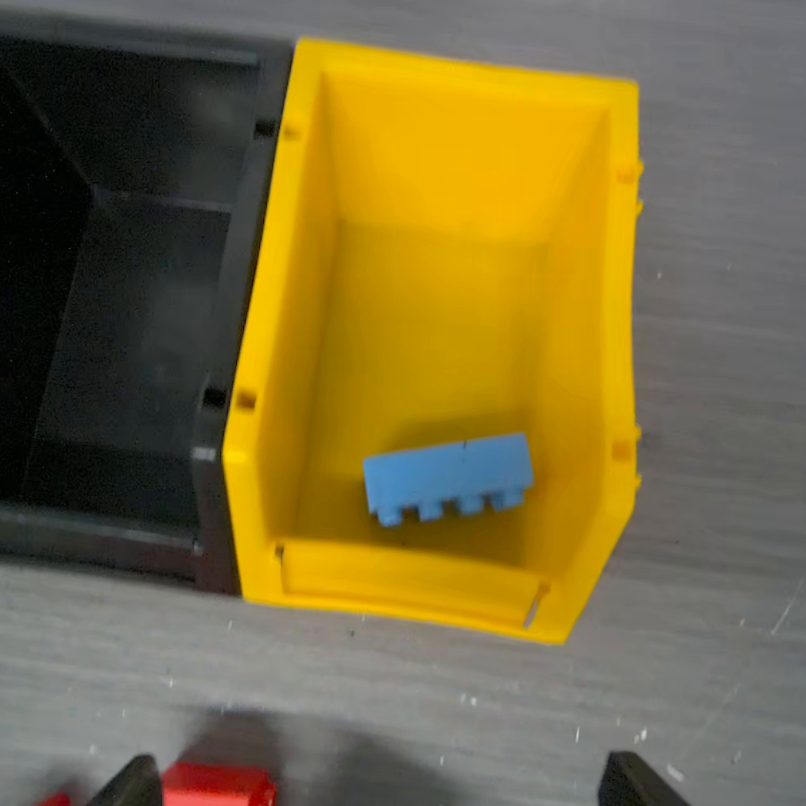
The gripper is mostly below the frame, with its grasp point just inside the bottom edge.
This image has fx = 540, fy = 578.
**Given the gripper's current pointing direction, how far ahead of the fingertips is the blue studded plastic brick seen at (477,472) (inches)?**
Around 4.7 in forward.

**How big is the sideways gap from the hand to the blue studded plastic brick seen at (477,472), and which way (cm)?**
Just about 2.8 cm right.

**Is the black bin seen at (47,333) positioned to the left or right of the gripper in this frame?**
Should be left.

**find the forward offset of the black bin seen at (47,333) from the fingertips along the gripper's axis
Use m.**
0.175 m along the approach axis.

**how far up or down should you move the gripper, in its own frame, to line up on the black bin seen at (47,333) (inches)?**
The up/down offset of the black bin seen at (47,333) from the tool axis, in the gripper's frame, is 1.3 in up.

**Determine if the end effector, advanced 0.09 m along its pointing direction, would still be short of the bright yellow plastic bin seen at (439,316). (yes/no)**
yes

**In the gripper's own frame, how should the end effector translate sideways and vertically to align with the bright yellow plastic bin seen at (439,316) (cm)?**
It's 1.7 cm right and 3.8 cm up in the gripper's frame.

